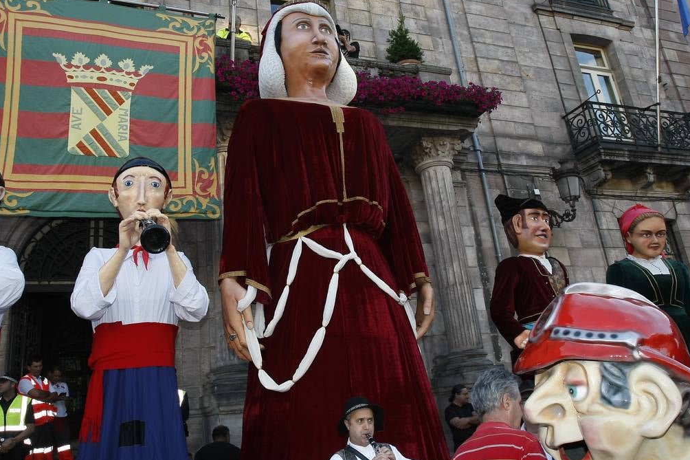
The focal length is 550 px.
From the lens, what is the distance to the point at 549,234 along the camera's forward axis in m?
4.60

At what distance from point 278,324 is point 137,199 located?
126 centimetres

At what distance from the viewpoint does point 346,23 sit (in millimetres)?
11161

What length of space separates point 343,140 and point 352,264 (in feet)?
2.24

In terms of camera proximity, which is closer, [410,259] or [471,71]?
[410,259]

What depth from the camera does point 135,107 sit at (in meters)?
7.06

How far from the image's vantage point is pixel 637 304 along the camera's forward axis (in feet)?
4.83

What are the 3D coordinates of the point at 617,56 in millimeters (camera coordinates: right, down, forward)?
(6769, -4360, 14247)

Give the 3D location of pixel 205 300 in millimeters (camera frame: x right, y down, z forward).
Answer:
(-778, 388, 3035)

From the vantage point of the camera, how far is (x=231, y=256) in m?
2.47

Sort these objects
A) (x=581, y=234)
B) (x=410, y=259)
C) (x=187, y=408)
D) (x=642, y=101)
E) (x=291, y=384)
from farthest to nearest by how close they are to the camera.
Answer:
1. (x=642, y=101)
2. (x=581, y=234)
3. (x=187, y=408)
4. (x=410, y=259)
5. (x=291, y=384)

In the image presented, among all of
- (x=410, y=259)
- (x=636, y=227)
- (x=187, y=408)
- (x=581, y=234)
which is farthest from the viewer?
(x=581, y=234)

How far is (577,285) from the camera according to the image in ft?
4.98

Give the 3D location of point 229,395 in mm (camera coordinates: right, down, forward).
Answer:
(-1433, 2037, 6856)

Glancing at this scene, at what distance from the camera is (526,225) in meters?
4.61

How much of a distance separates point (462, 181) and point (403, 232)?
26.5 feet

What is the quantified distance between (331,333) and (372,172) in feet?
2.90

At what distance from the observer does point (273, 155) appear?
2.74 meters

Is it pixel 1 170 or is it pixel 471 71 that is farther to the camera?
pixel 471 71

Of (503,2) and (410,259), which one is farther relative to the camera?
(503,2)

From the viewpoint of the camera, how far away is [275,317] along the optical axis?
2.43m

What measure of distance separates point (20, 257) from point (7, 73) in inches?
103

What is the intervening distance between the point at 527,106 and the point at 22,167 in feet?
33.0
